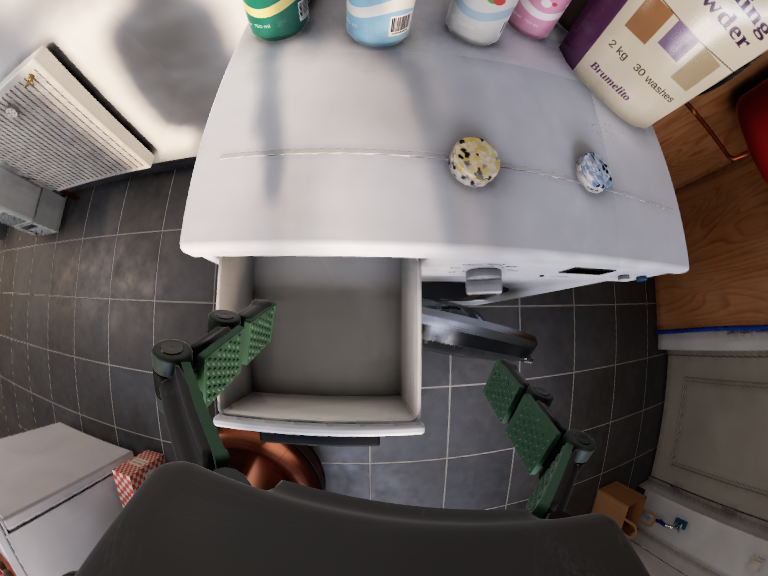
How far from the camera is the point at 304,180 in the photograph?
0.732 ft

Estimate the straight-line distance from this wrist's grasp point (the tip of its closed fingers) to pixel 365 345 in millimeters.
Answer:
179

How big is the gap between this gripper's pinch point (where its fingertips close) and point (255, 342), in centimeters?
7.1

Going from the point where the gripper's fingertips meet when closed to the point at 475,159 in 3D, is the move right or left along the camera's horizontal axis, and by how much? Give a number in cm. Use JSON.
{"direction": "right", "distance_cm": 7.3}

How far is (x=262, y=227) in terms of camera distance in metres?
0.216

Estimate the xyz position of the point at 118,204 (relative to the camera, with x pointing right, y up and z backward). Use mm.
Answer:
(-1284, 404, -1018)

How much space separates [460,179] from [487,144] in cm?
4.0

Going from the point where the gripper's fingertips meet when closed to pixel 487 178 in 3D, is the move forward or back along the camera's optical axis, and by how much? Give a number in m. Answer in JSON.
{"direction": "forward", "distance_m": 0.053}

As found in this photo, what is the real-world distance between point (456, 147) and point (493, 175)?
0.037 m

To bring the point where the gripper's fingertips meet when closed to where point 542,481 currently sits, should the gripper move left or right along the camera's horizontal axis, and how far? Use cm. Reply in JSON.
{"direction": "right", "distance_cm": 5.8}

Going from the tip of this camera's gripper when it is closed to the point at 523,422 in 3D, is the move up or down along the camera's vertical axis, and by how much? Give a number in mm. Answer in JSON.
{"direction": "down", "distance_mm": 26}

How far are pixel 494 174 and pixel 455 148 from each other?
0.123ft

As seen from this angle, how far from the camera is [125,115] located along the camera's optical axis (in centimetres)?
64.5

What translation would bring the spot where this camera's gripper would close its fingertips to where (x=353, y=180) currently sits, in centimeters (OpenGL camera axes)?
(-2.5, 12.2, -6.0)

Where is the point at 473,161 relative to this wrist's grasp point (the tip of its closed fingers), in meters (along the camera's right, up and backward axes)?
(0.071, 0.138, -0.053)

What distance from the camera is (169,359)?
0.080m

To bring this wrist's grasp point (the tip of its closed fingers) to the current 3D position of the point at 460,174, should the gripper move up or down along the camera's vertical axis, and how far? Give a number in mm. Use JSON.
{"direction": "up", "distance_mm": 129}

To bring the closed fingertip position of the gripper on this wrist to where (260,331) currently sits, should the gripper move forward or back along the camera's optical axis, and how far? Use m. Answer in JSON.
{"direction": "back", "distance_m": 0.020}

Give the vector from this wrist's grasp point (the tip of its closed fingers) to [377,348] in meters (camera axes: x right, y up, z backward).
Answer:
(-0.008, -0.032, -0.176)

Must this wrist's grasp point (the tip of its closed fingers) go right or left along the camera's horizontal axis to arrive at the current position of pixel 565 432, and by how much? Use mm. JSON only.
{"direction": "right", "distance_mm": 78}
